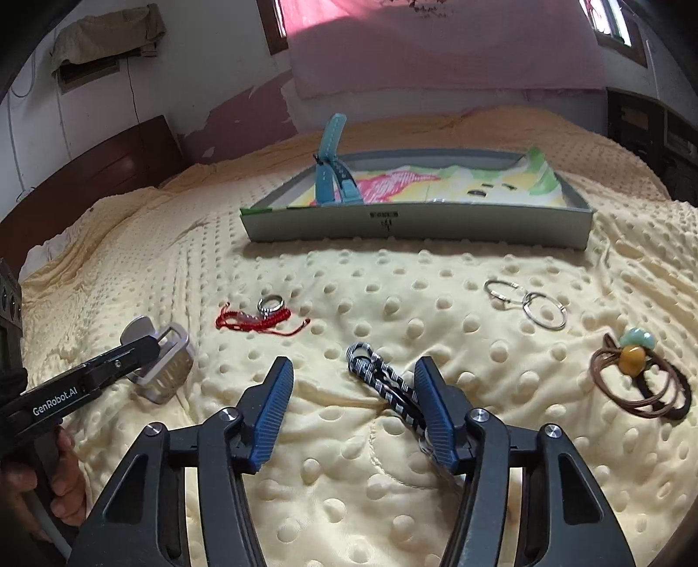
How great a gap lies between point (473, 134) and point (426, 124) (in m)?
0.252

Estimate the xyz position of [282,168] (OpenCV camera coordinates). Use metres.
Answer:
(-0.229, -0.420, 0.804)

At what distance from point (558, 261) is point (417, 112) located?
1026 millimetres

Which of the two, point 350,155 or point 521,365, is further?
point 350,155

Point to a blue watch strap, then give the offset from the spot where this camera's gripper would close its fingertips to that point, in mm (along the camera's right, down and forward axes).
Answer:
[332, 166], offset (-20, -161, 112)

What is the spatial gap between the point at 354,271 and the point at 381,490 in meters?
0.139

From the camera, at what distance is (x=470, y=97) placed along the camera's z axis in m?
0.752

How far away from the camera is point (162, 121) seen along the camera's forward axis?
1.092 m

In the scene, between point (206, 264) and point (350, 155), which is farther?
point (350, 155)

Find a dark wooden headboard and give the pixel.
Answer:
(87, 175)

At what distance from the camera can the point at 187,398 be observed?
0.147m

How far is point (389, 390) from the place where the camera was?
0.115m

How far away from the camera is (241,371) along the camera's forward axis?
0.469 feet

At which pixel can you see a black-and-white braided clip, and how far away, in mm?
(384, 384), 118 mm

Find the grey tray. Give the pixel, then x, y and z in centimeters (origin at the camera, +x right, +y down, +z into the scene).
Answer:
(415, 227), at (5.1, -5.4, 20.7)

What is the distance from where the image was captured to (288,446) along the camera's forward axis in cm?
10.2

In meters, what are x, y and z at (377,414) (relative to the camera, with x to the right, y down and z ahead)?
(0.011, 0.053, 0.111)

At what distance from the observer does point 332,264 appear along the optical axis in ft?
0.655

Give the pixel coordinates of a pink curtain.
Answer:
(436, 44)

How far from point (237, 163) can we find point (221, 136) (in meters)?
0.383

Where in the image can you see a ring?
(262, 308)

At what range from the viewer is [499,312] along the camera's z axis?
12.2cm

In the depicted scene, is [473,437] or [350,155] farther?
[350,155]
